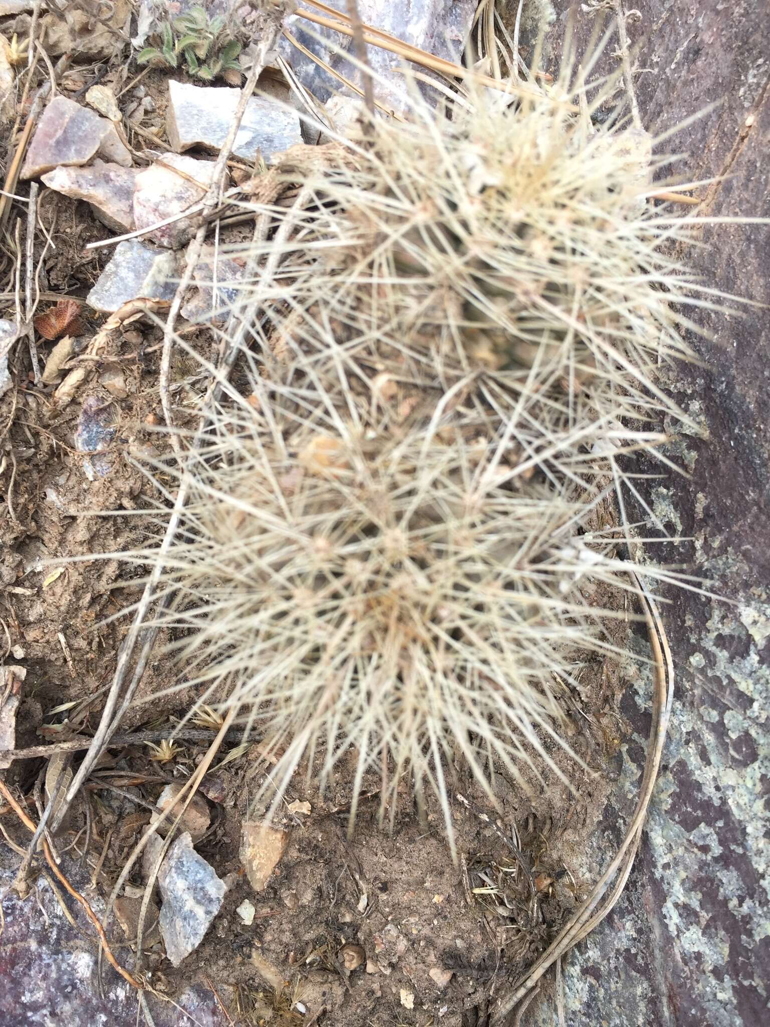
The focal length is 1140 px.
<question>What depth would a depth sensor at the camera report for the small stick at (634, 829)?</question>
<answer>239mm.</answer>
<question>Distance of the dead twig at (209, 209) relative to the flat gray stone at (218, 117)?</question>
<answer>28mm.</answer>
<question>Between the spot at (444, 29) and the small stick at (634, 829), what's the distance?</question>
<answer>193mm.</answer>
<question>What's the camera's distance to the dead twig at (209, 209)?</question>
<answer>238mm.</answer>
